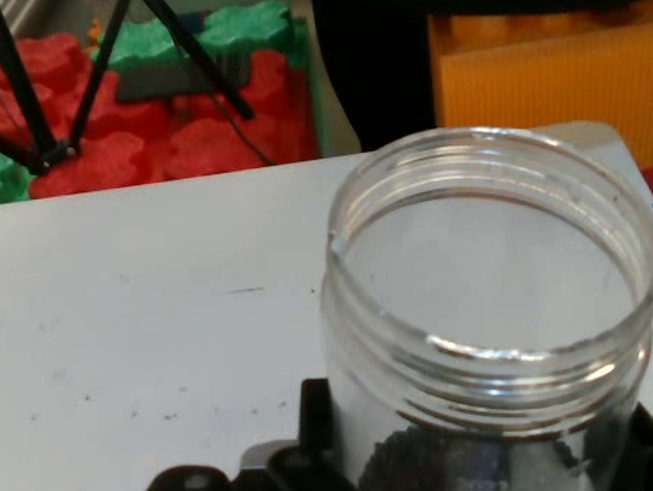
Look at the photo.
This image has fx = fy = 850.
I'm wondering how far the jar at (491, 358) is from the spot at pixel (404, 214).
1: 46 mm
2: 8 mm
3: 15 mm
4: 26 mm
1: 46 mm
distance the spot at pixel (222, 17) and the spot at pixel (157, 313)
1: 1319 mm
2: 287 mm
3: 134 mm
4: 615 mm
4: 615 mm
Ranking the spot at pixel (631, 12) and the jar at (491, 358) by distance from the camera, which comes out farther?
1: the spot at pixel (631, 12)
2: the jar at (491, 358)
1: the spot at pixel (631, 12)
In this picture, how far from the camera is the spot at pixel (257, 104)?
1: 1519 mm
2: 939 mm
2: 939 mm
